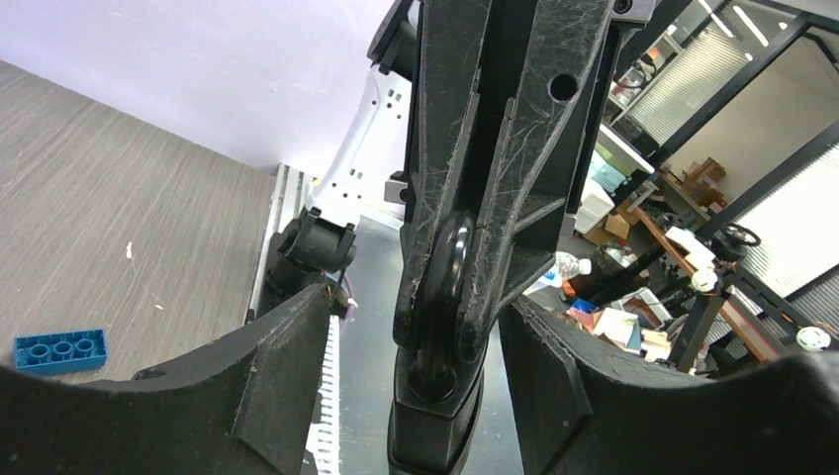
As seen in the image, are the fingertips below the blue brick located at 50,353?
No.
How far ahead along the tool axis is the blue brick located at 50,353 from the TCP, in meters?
0.088 meters.
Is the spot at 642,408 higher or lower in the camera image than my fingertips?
In the camera image, the spot at 642,408 appears lower than the fingertips.
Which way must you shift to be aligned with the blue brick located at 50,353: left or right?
Easy: left.
